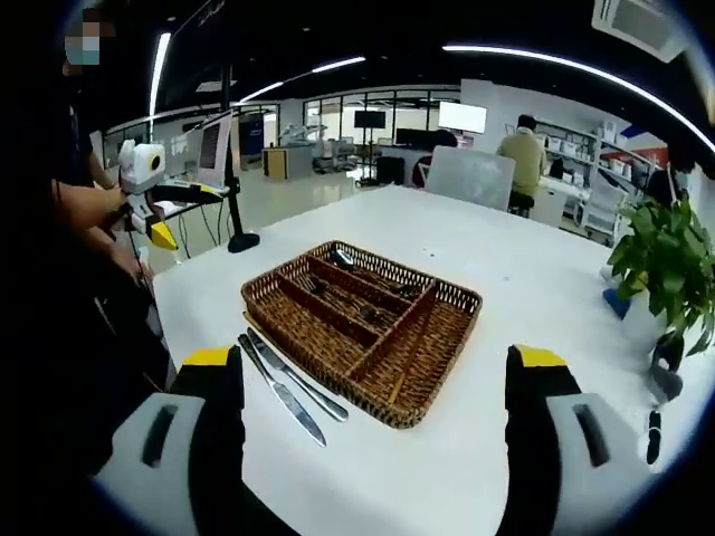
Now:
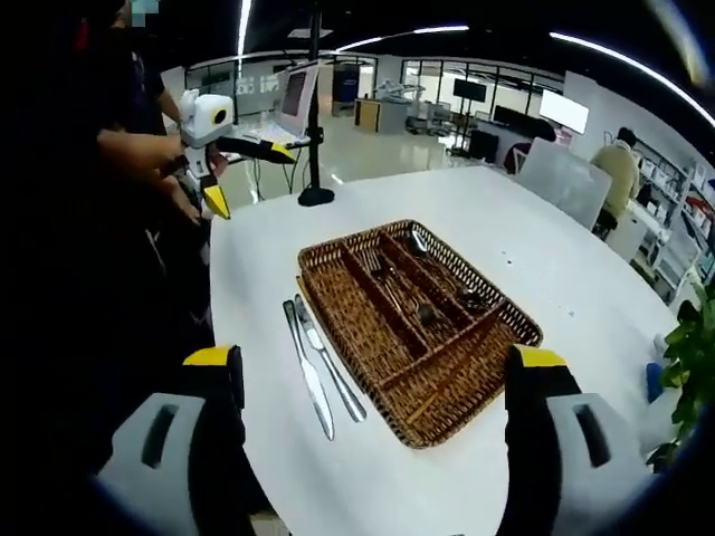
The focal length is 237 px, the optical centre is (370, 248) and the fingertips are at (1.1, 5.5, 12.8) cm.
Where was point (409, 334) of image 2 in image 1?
[358, 329]
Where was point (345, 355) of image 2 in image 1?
[308, 366]
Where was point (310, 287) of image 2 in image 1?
[257, 316]
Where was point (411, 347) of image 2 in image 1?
[364, 342]
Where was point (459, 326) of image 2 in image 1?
[401, 313]
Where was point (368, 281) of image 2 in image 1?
[309, 297]
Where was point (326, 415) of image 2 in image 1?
[311, 425]
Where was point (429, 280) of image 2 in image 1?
[363, 285]
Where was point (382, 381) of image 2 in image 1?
[348, 371]
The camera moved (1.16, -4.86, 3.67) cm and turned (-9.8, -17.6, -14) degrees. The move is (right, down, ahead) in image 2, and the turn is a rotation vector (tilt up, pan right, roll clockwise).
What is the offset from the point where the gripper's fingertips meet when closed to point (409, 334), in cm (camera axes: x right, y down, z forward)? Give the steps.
Same point in image 1: (358, 329)
Lens distortion: small
With the camera's turn undone = (358, 329) rotated by (9.8, 17.6, 14) degrees = (416, 291)
Disparity in y = 291 - 334 = -43 px
Pixels from centre = 291 - 248 = 43 px
Depth = (focal length × move down - pixels from centre × move ahead) / disparity = (237 × (-4.86) - 43 × 3.67) / (-43) = (-1151.82 - 157.81) / (-43) = -1309.63 / (-43) = 30.5 cm
Right of the camera ≈ 5.4 cm
Down from the camera ≈ 11.7 cm
Offset = (right, down, depth) - fingertips = (5.4, 11.7, 30.5) - (1.1, 5.5, 12.8) = (4.3, 6.2, 17.7) cm
Would the fingertips close on that exact spot? no
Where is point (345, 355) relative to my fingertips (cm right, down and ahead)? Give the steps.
Same point in image 1: (308, 366)
Lens distortion: large, but it mostly cancels out here
With the camera's turn undone = (308, 366) rotated by (9.8, 17.6, 14) degrees = (364, 307)
Disparity in y = 307 - 355 = -48 px
Pixels from centre = 307 - 248 = 59 px
Depth = (focal length × move down - pixels from centre × move ahead) / disparity = (237 × (-4.86) - 59 × 3.67) / (-48) = (-1151.82 - 216.53) / (-48) = -1368.35 / (-48) = 28.5 cm
Right of the camera ≈ -3.2 cm
Down from the camera ≈ 14.0 cm
Offset = (right, down, depth) - fingertips = (-3.2, 14.0, 28.5) - (1.1, 5.5, 12.8) = (-4.3, 8.5, 15.7) cm
Would the fingertips close on that exact spot? no
